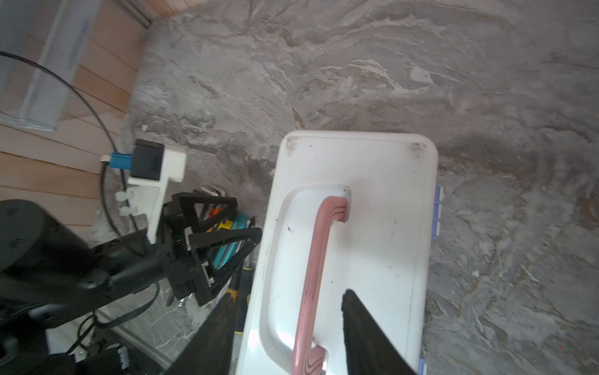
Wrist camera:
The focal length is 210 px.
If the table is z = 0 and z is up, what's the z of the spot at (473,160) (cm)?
Approximately 0.0 cm
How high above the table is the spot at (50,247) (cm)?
Approximately 23.1 cm
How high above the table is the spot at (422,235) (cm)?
Approximately 12.6 cm
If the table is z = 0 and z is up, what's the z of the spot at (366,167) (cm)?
Approximately 12.8 cm
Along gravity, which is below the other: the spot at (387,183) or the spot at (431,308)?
The spot at (431,308)
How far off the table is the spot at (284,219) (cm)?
Approximately 13.0 cm
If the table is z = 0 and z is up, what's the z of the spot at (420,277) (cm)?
Approximately 12.6 cm
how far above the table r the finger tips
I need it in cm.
Approximately 21.6 cm
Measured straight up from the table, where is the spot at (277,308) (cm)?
Approximately 12.7 cm
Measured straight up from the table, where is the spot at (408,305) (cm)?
Approximately 12.6 cm
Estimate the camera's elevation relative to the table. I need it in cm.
Approximately 31.1 cm
